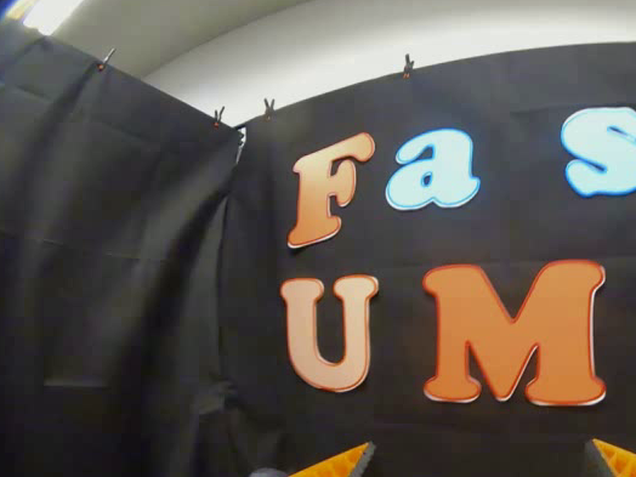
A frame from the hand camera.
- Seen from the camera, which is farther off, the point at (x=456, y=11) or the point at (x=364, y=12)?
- the point at (x=364, y=12)
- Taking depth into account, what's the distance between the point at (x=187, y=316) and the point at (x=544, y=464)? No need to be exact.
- 101 cm
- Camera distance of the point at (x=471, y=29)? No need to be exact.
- 107 cm
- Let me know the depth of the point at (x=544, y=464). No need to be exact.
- 54 cm
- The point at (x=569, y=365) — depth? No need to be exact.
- 58 cm
